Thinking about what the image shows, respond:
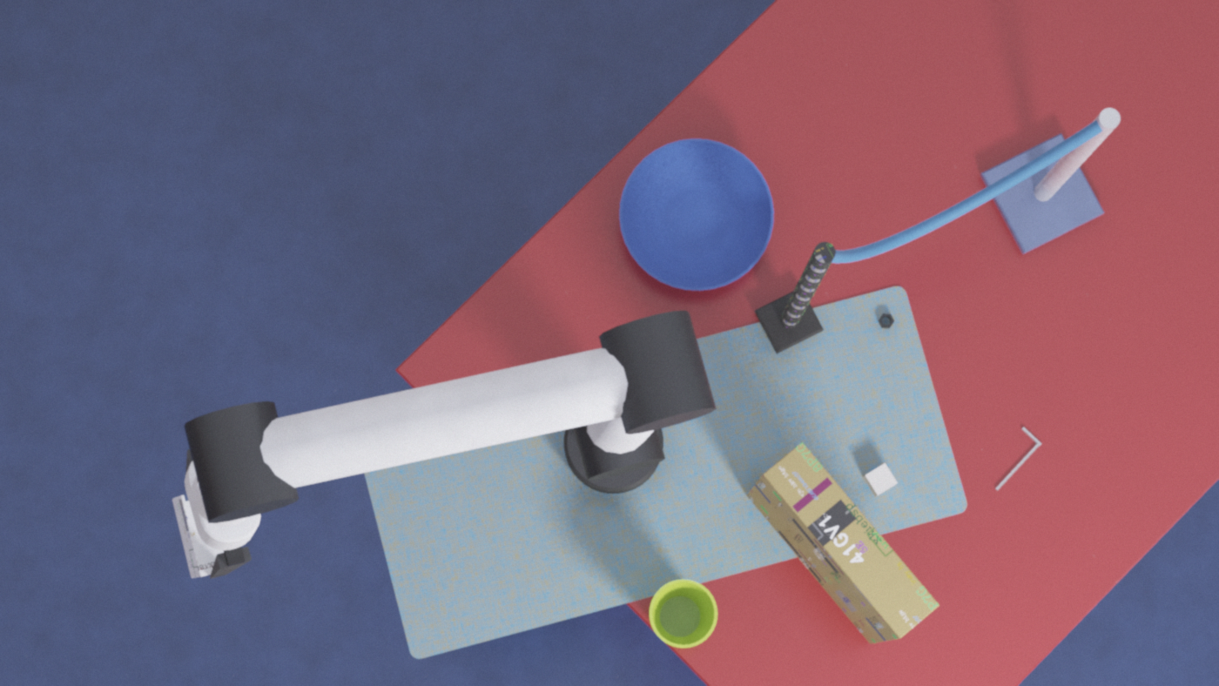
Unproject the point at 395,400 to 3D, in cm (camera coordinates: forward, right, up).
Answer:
(225.7, -19.7, -5.3)

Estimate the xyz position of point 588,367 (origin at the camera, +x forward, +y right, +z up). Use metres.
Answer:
(2.239, -0.020, -0.023)

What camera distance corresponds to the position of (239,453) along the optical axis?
2246mm

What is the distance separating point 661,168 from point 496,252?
0.867 m

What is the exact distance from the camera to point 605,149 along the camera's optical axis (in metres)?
3.700

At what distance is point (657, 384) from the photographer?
2217 mm

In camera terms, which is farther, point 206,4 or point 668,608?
point 206,4

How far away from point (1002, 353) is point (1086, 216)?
0.188 m

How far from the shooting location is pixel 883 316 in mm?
2832

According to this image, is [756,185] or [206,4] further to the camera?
[206,4]

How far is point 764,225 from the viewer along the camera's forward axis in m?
2.822

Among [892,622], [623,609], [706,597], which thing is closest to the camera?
[892,622]

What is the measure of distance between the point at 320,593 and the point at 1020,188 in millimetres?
1297

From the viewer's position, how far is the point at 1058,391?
283.2 centimetres

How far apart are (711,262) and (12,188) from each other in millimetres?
1328

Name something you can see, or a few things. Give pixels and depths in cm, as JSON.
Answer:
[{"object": "cube", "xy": [879, 480], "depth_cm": 278.7}, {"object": "cup", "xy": [683, 613], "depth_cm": 278.9}]

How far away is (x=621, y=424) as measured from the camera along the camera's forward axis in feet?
7.890

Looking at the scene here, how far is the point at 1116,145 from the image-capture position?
9.430 feet
